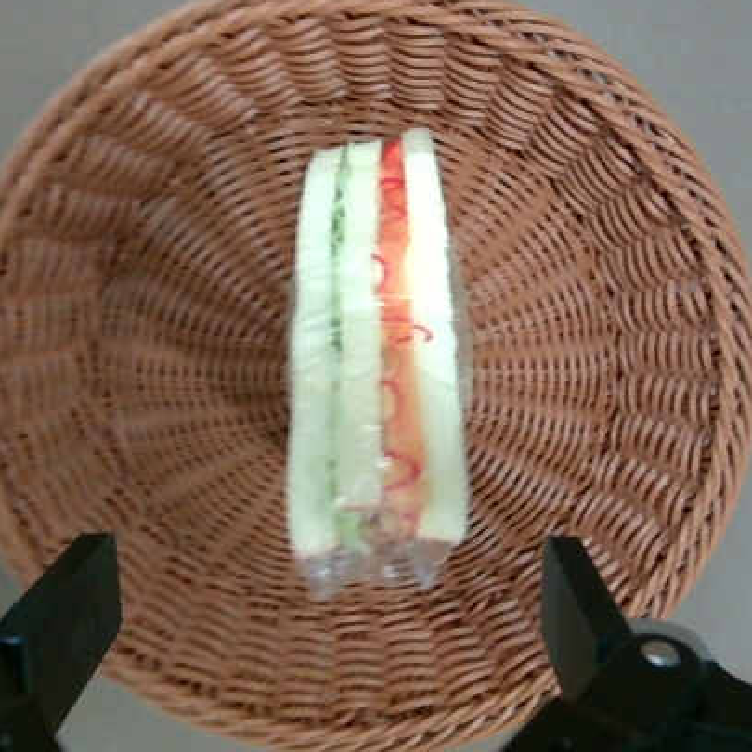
Q1. Say how far the tool tip is from the sandwich at (x=370, y=361). Roughly is fine.
A1. approximately 6 cm

Q2. Say how far the tool tip is from the basket at (x=123, y=194). Roughly is fine.
A2. approximately 18 cm

